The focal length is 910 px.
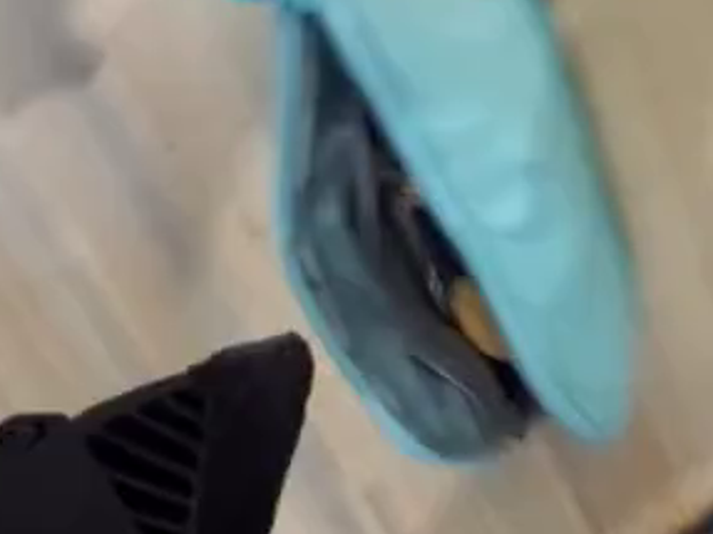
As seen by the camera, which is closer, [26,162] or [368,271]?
[368,271]

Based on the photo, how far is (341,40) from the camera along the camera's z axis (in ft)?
0.825

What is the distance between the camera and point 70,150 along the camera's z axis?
15.30 inches

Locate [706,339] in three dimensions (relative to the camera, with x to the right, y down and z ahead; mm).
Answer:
(148, 31, 368)

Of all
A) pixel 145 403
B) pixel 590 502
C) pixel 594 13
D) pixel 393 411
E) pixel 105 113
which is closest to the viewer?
pixel 145 403

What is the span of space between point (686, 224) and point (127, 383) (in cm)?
25.4

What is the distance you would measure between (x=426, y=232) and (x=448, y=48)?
0.273ft

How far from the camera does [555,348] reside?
0.977ft

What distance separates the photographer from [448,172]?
27.2 centimetres

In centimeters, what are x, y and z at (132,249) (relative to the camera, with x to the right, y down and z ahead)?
(-9.1, -0.7, 40.1)

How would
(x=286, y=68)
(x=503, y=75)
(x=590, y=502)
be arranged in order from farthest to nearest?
(x=590, y=502) → (x=503, y=75) → (x=286, y=68)

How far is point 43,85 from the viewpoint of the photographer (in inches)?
14.98

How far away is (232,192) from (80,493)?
0.254 metres

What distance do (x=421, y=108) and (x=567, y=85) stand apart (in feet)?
0.261

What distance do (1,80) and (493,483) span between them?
26.4 cm

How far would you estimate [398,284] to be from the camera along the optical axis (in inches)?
13.01

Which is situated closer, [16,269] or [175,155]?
[175,155]

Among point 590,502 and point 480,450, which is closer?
point 480,450

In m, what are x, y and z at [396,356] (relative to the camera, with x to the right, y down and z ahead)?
(0.014, 0.031, 0.319)

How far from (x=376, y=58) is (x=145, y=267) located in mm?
185

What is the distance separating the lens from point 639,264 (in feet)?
1.185

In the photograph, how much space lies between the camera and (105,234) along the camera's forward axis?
400 mm

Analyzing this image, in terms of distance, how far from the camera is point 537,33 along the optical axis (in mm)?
299
